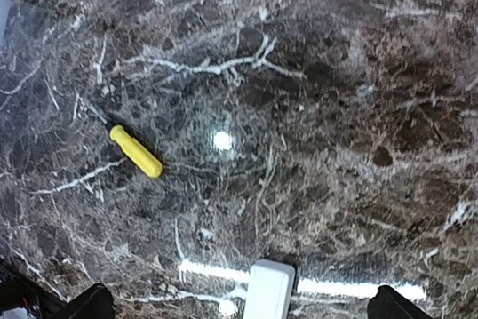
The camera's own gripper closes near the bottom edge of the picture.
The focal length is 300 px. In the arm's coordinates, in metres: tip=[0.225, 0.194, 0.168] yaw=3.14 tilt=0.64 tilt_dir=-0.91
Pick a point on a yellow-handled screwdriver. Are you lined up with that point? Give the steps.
Yellow-handled screwdriver: pixel (131, 147)
Going straight down, the gripper lands at: (325, 223)
Gap right in the picture ≈ -0.199 m
Gap up in the picture ≈ 0.068 m
Picture right, in the arm's axes = (cos(yaw), sin(yaw)) = (cos(3.14), sin(3.14)) = (-1.000, 0.002)
Picture up, in the arm's axes = (-sin(yaw), cos(yaw)) = (-0.002, -1.000)
Move = gap right × picture right + gap up × picture up = -0.199 × (-1.000, 0.002) + 0.068 × (-0.002, -1.000) = (0.199, -0.068) m
New position = tip + move = (0.225, 0.194) + (0.199, -0.068) = (0.424, 0.126) m
Distance to move = √(0.199² + (-0.068)²) = 0.210 m
Lined up (within 0.02 m)? 0.210 ≥ 0.02, so no
